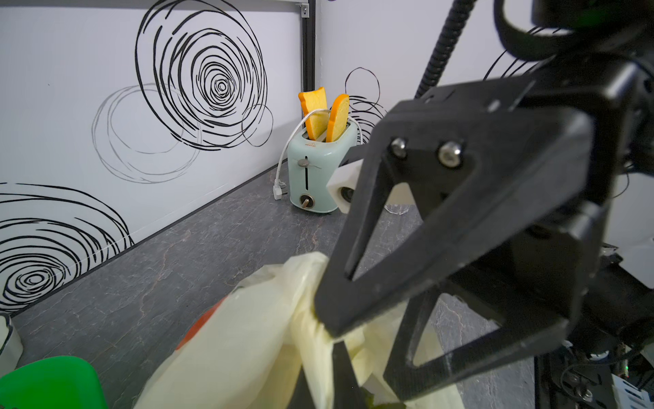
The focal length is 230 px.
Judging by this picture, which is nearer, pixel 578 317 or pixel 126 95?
pixel 578 317

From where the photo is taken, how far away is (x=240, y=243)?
50.4 centimetres

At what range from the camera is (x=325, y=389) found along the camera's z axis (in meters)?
0.062

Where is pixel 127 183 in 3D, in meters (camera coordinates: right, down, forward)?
(-0.415, -0.046, 0.479)

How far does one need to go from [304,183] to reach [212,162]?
0.922 ft

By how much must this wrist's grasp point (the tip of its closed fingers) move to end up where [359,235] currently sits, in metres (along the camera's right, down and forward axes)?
(0.013, -0.040, -0.008)

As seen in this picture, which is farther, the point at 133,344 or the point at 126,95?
the point at 126,95

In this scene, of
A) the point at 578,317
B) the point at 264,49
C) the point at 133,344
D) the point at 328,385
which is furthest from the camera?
the point at 264,49

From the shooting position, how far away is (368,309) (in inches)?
2.77

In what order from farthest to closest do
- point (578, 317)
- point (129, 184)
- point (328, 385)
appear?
point (129, 184) > point (578, 317) > point (328, 385)

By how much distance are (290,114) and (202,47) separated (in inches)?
13.05

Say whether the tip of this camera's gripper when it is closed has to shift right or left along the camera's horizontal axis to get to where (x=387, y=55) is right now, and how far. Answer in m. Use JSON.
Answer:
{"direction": "right", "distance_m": 0.169}

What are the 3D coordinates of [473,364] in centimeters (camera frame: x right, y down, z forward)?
(6.6, 6.6, 10.1)

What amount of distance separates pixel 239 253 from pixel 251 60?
47.8cm

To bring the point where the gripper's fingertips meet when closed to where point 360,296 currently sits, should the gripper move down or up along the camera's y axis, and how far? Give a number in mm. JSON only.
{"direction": "up", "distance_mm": 23}

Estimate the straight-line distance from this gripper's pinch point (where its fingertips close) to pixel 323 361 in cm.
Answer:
2.5

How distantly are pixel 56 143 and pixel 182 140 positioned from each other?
7.90 inches

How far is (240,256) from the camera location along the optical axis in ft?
1.569

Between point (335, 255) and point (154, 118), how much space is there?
568mm

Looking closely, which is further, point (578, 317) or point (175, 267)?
point (175, 267)

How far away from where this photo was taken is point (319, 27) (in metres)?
0.695

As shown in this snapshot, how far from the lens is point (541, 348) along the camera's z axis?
99 mm

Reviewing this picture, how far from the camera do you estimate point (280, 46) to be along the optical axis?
2.185 ft

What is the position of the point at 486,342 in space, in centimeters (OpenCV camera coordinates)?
(7.4, 5.8, 10.4)

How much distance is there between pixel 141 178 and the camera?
19.59 inches

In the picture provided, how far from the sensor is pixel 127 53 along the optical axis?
41.1cm

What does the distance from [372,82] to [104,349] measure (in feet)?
2.607
